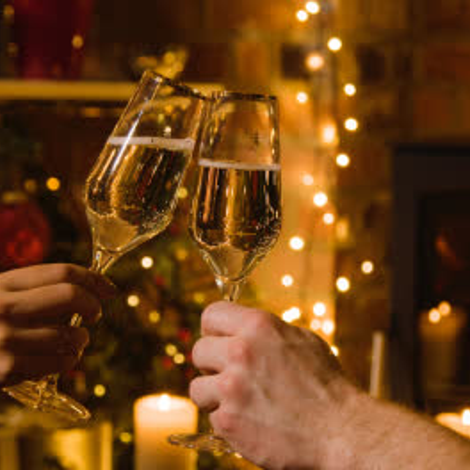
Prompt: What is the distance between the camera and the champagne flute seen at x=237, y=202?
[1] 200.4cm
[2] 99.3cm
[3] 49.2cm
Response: [2]

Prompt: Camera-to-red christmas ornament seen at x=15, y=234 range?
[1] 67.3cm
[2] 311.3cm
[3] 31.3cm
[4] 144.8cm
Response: [4]

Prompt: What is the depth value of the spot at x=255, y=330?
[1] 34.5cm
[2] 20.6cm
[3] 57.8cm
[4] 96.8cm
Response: [4]

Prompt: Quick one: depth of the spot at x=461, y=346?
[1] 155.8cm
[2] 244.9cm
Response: [1]

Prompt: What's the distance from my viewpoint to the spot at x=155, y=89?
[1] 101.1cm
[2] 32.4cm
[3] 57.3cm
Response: [1]

